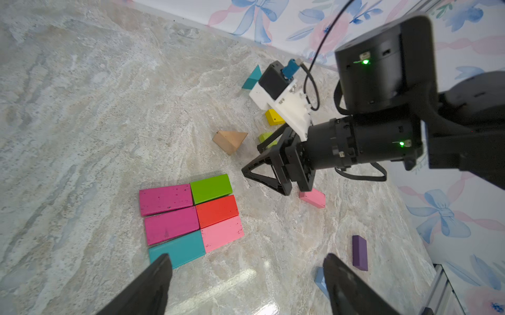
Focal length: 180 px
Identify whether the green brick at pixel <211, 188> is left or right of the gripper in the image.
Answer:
Left for the green brick at pixel <211, 188>.
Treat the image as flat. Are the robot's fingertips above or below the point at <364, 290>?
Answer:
The robot's fingertips appear above the point at <364, 290> in the image.
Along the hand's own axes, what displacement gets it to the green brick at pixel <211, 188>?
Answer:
It's 5.4 centimetres to the left, 6.2 centimetres down and 14.9 centimetres forward.
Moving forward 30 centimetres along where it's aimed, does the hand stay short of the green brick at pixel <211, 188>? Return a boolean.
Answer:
false
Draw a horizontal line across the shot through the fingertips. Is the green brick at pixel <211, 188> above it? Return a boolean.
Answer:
True.
